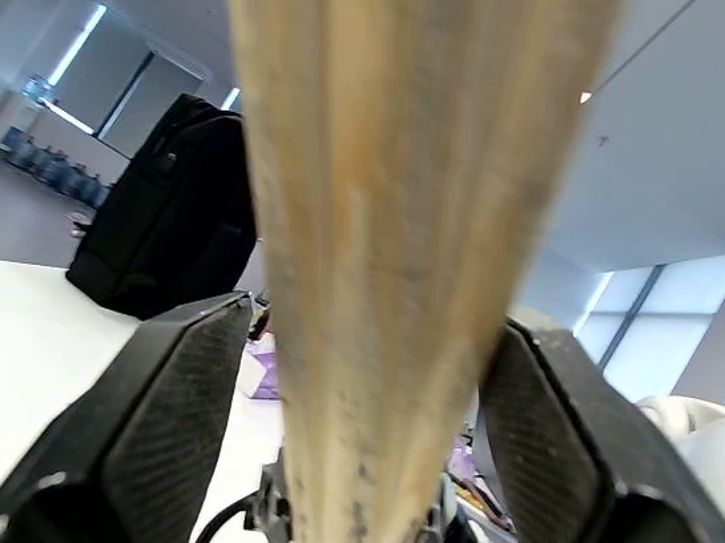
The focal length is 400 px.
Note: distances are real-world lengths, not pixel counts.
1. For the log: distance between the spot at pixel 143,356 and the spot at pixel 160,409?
0.9 centimetres
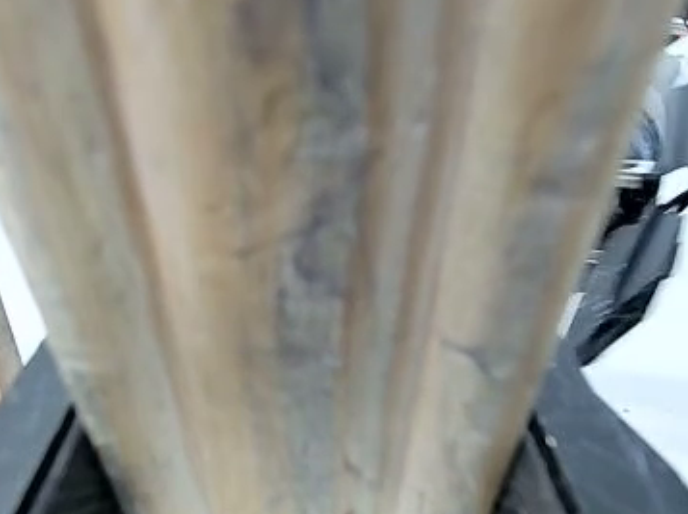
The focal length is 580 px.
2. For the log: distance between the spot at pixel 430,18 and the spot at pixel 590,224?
2.3 centimetres
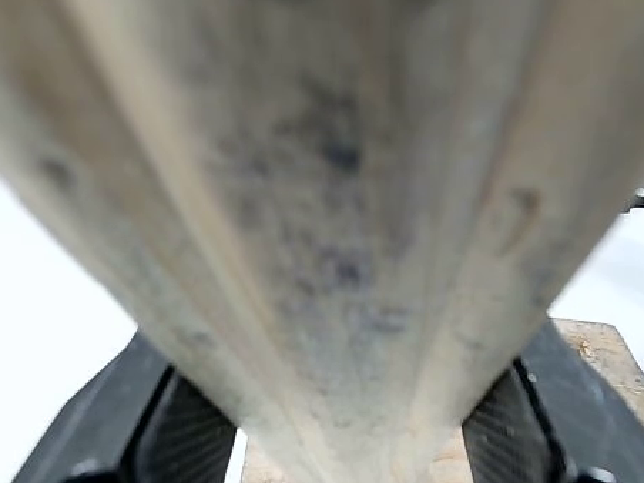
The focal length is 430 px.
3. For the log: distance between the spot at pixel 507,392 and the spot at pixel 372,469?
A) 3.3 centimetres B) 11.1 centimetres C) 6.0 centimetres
A) 3.3 centimetres
